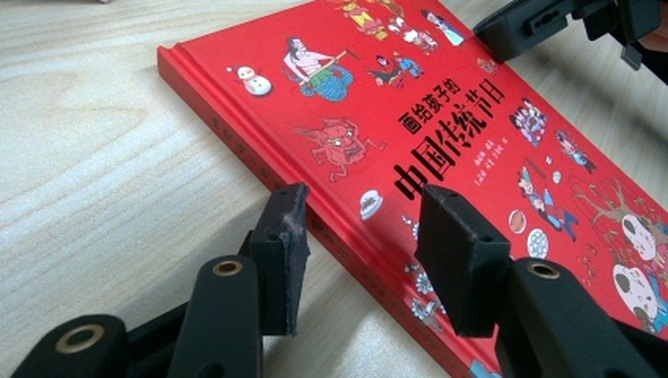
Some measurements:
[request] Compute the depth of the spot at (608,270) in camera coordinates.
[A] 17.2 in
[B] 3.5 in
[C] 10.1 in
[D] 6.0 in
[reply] D
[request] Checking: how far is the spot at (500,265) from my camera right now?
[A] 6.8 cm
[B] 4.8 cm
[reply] A
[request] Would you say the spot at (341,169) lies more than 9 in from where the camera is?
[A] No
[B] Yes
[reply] A
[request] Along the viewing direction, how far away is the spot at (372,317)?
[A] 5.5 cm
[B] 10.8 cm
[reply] B
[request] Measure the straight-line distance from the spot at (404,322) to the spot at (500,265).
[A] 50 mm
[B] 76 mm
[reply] A
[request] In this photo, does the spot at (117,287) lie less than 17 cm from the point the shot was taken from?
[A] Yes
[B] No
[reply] A
